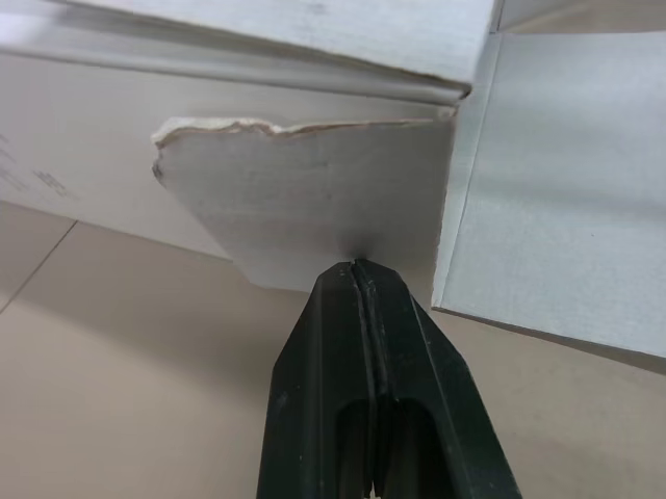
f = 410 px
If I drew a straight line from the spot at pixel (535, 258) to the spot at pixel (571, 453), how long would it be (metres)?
0.058

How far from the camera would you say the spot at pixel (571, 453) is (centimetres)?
10.3

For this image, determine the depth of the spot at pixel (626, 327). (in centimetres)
11.7

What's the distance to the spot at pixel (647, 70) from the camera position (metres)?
0.174

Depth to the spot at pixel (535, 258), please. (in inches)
5.2

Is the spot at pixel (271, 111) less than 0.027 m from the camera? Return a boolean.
False

